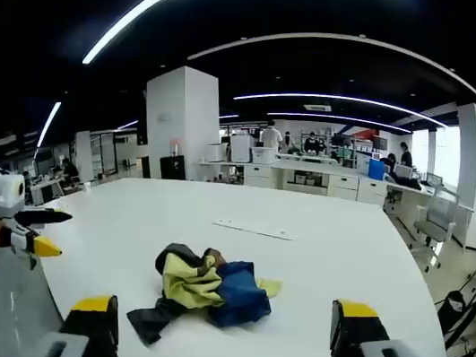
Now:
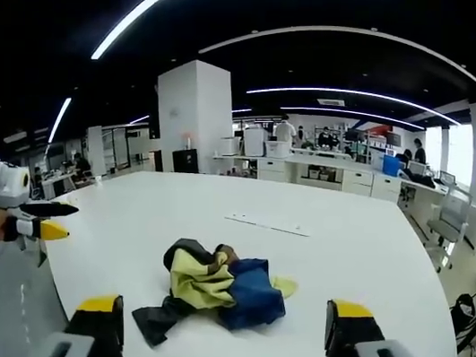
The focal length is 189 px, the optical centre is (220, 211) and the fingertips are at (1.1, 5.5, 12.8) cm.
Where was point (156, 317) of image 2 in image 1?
[150, 318]
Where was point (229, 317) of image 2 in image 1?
[219, 315]
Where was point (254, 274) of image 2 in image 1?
[240, 276]
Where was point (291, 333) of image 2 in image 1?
[279, 330]
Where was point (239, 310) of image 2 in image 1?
[227, 309]
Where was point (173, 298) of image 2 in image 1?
[165, 299]
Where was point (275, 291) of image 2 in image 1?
[260, 291]
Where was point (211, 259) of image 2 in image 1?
[200, 262]
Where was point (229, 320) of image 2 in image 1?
[218, 319]
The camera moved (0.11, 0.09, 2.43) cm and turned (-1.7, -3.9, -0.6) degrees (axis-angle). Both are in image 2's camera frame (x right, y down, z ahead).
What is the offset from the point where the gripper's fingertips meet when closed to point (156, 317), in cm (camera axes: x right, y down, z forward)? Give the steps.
Match in image 1: (150, 318)
Lens distortion: too large to triangulate
Estimated depth ≈ 26.7 cm
Right of the camera ≈ -10.7 cm
Down from the camera ≈ 17.8 cm
From the fingertips = (right, down, depth) - fingertips = (-10.7, 17.8, 26.7) - (1.1, 5.5, 12.8) = (-11.8, 12.3, 13.9) cm
Would the fingertips close on that exact spot? no
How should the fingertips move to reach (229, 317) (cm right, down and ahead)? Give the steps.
Match in image 1: (219, 315)
Lens distortion: too large to triangulate
Estimated depth ≈ 26.5 cm
Right of the camera ≈ 1.4 cm
Down from the camera ≈ 16.6 cm
From the fingertips = (right, down, depth) - fingertips = (1.4, 16.6, 26.5) - (1.1, 5.5, 12.8) = (0.3, 11.1, 13.7) cm
Would the fingertips close on that exact spot? no
